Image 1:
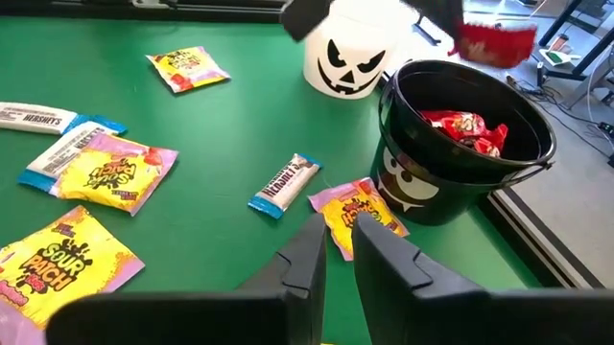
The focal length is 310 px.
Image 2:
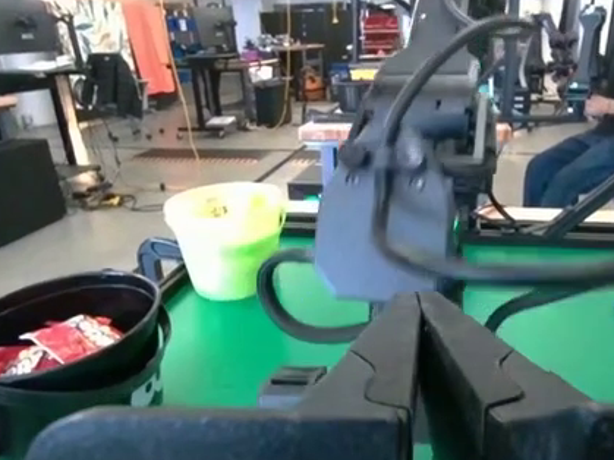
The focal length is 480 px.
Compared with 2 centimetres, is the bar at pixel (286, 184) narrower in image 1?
No
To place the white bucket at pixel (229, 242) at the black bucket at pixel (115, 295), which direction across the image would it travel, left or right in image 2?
left
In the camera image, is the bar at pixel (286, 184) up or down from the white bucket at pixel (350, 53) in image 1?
down
